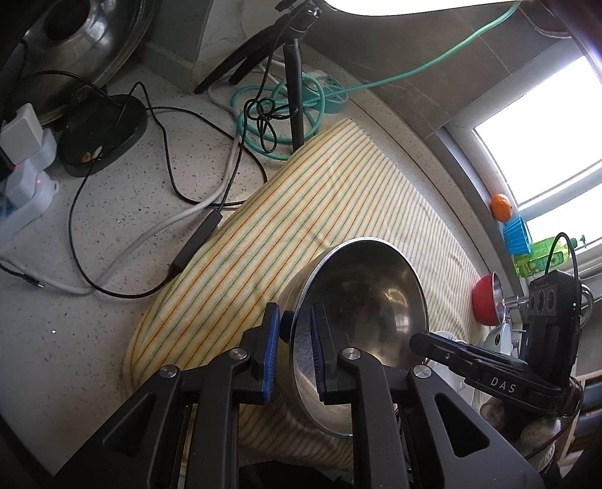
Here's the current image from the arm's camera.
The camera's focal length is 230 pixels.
(1) How far away does pixel (227,103) sit from the point where this was shot in cm?
Solution: approx. 27.8 centimetres
(2) Can you tell if pixel (443,340) is closer to the camera than pixel (143,145)? True or false?
Solution: true
(3) Work out how far pixel (168,346) is from the camera's viewpoint. [cm]
Solution: approx. 15.0 centimetres
(4) Find the distance between pixel (217,124) and the camera. [cm]
Solution: approx. 26.1 centimetres
